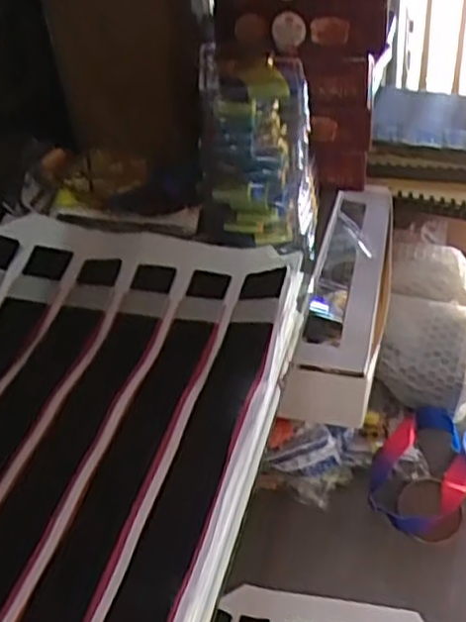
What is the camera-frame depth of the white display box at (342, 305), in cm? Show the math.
Edge pixels: (377, 186), (319, 423)
Real size across the view ≈ 24.1 cm
Size in pixels = √((377 − 319)² + (423 − 186)²) = 244 px
Focal length ≈ 740 px
Distance = focal length × real size / size in pixels = 740 × 24.1 / 244 = 73.1 cm
